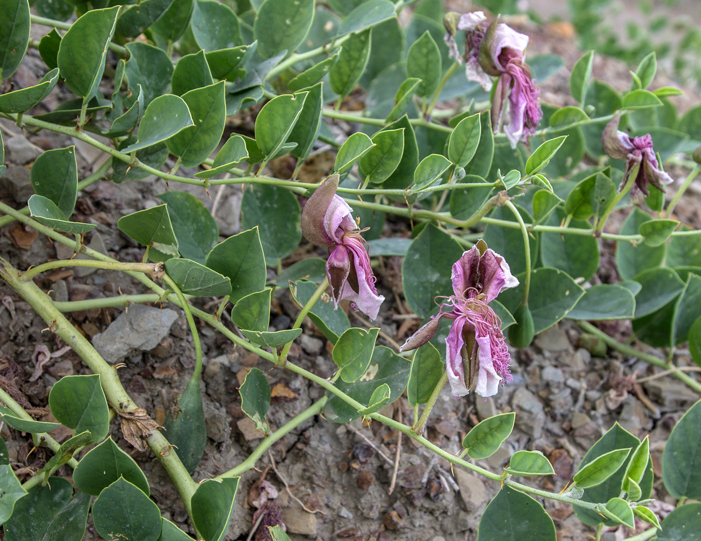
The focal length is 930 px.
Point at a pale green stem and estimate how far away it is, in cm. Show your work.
Pixel: (87, 263)
Edge pixels: (19, 273), (157, 263)
Span in pixels = sqrt((157 - 19)**2 + (273 - 263)**2) = 138 px
Actual span ~ 4.7 cm
Distance = focal length * actual span / span in pixels = 930 * 4.7 / 138 = 31.7 cm
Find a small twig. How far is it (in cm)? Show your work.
Pixel: (397, 451)
Edge pixels: (390, 493), (401, 399)
Span in pixels = sqrt((401 - 390)**2 + (493 - 399)**2) = 95 px
Actual span ~ 3.7 cm
Distance = focal length * actual span / span in pixels = 930 * 3.7 / 95 = 36.2 cm
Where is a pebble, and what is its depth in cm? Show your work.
Pixel: (134, 332)
Edge pixels: (97, 350), (176, 312)
Span in pixels = sqrt((176 - 97)**2 + (350 - 312)**2) = 88 px
Actual span ~ 3.3 cm
Distance = focal length * actual span / span in pixels = 930 * 3.3 / 88 = 34.9 cm
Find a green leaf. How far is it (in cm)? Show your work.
Pixel: (613, 480)
Edge pixels: (592, 525), (625, 430)
Span in pixels = sqrt((625 - 592)**2 + (525 - 430)**2) = 101 px
Actual span ~ 3.8 cm
Distance = focal length * actual span / span in pixels = 930 * 3.8 / 101 = 35.0 cm
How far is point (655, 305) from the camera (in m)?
0.40
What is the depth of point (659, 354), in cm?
43.0
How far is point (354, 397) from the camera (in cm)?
33.2
